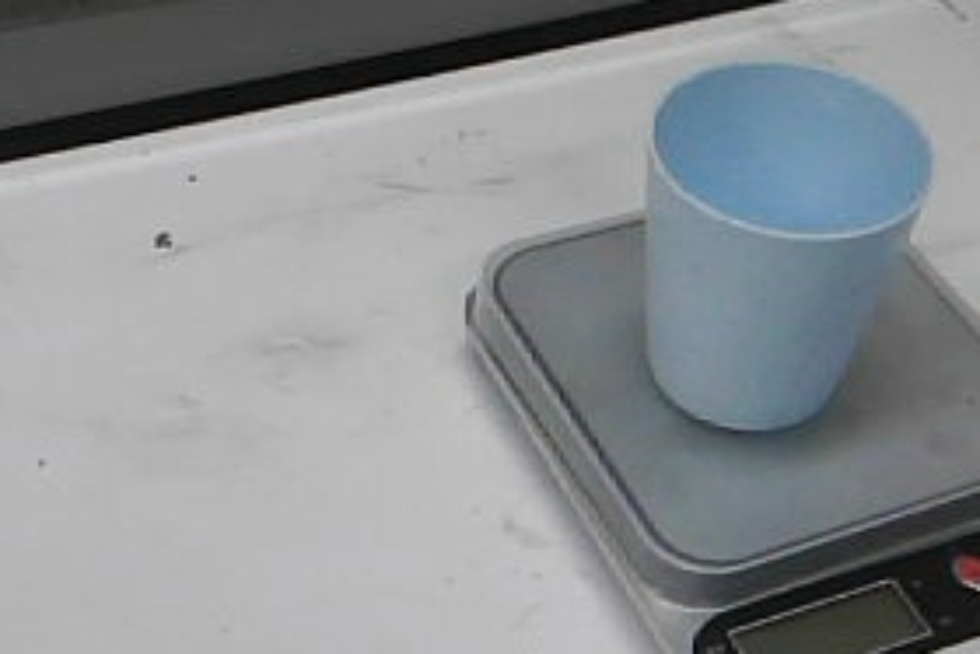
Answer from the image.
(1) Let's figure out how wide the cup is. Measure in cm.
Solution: 6.5 centimeters
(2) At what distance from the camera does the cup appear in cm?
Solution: 48.3 centimeters
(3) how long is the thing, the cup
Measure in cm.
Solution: 10.0 centimeters
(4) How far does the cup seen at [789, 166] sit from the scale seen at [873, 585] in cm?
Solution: 12.0 centimeters
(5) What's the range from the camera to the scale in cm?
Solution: 48.0 centimeters
